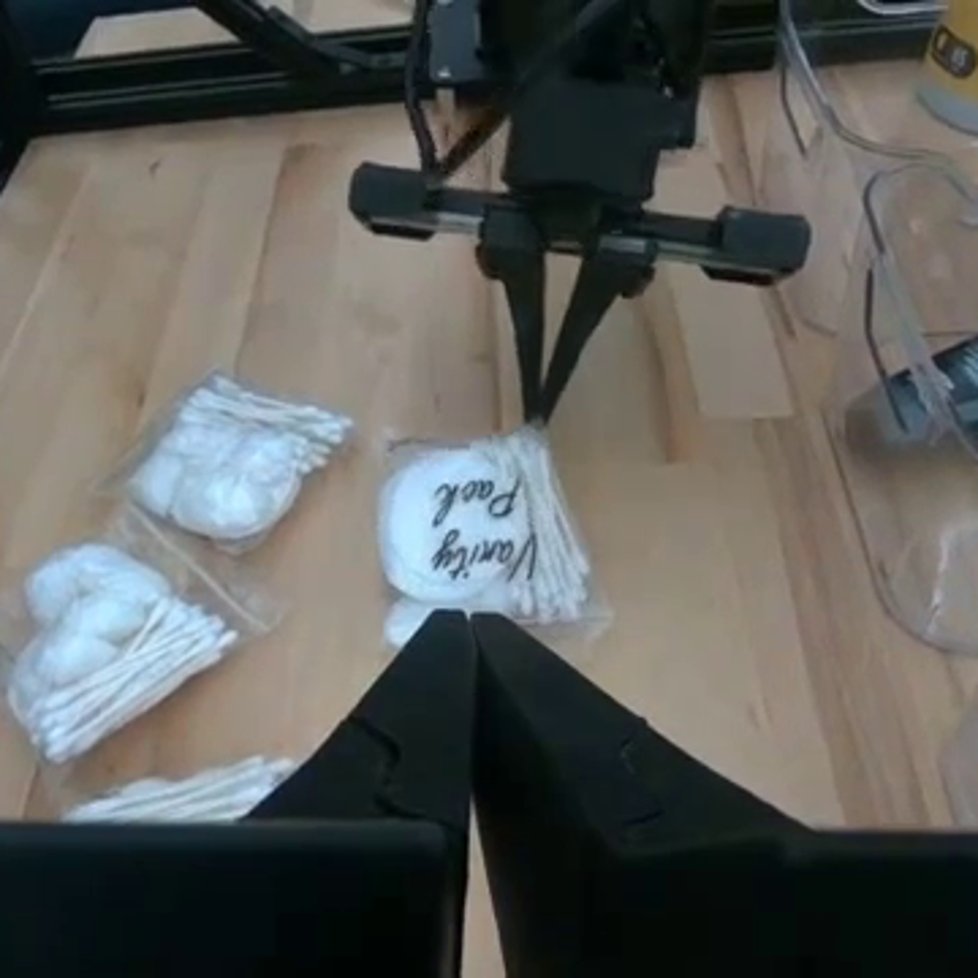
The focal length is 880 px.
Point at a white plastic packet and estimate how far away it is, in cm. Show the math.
Pixel: (479, 539)
Edges: (381, 545), (575, 527)
Size in pixels = sqrt((575 - 381)^2 + (545 - 527)^2) = 195 px
True size: about 8.0 cm
Depth = focal length * true size / size in pixels = 880 * 8.0 / 195 = 36.1 cm
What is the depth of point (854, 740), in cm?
31.1
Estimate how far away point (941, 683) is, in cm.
32.0
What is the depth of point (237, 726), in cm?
34.0
